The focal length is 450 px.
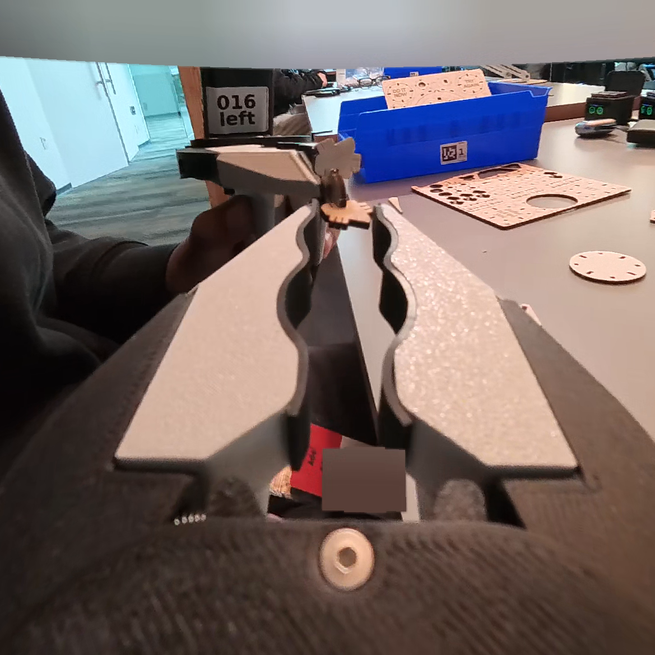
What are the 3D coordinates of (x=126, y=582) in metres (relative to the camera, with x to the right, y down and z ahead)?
(-0.021, 0.026, 0.055)

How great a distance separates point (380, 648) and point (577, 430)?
41mm

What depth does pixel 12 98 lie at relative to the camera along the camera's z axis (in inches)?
137.88

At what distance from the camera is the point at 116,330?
0.32 metres

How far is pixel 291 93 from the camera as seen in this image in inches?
77.79

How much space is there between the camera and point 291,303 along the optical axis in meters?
0.10

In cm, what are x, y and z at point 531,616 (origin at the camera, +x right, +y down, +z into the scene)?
(2.1, 2.8, 5.1)

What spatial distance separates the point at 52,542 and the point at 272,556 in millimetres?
28

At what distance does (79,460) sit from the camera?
0.07 metres

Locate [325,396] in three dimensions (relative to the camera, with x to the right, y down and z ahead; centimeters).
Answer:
(0.0, 3.8, 28.4)

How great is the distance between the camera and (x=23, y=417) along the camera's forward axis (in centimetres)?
21.9

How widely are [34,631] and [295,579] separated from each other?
1.01 inches

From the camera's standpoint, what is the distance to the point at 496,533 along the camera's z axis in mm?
56

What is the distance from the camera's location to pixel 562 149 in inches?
26.06

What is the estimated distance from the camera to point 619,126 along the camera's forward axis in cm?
71.9
